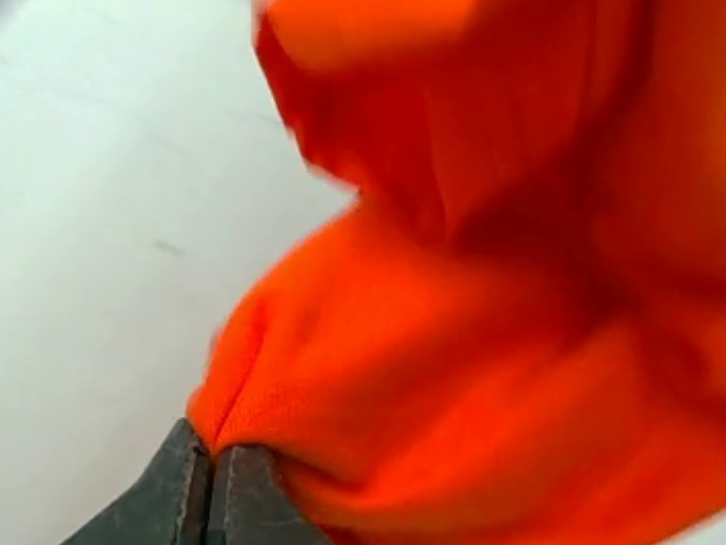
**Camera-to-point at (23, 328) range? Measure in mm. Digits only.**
488

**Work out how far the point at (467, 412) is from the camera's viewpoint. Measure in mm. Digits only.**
150

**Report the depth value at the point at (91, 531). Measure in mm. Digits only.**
88

